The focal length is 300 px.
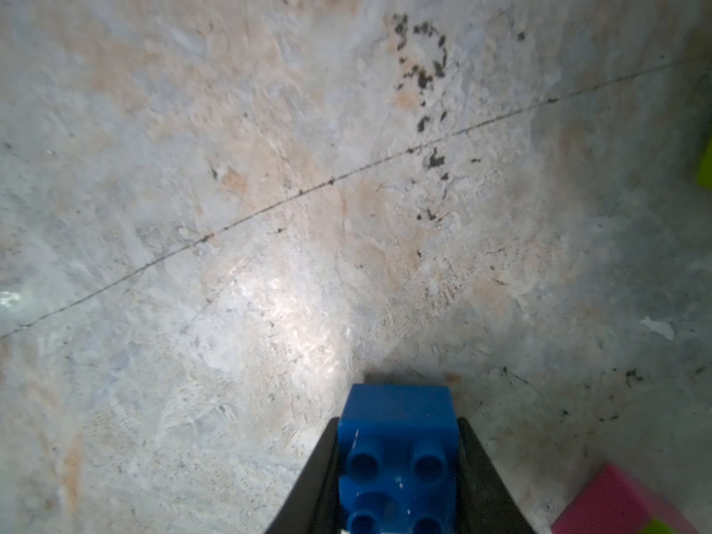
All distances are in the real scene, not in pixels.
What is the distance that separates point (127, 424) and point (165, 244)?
63 millimetres

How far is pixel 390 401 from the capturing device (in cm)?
8.8

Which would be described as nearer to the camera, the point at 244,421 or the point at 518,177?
the point at 518,177

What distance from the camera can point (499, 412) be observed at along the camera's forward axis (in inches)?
3.73

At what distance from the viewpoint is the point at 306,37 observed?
0.290ft

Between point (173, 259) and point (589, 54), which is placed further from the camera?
point (173, 259)

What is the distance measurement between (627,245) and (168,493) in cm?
17.4

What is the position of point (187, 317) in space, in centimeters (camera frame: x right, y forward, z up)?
(-5.5, 10.7, -1.5)

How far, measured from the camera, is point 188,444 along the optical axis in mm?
115

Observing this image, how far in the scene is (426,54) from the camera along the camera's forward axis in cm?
8.4

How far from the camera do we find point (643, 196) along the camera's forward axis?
0.08m

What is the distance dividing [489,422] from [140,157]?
0.449 feet

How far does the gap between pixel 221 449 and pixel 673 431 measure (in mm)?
152

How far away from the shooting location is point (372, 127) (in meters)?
0.09

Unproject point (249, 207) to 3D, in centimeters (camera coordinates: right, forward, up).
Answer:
(-3.2, 9.8, 1.8)

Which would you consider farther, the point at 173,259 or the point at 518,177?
the point at 173,259

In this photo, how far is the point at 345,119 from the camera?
3.54 inches
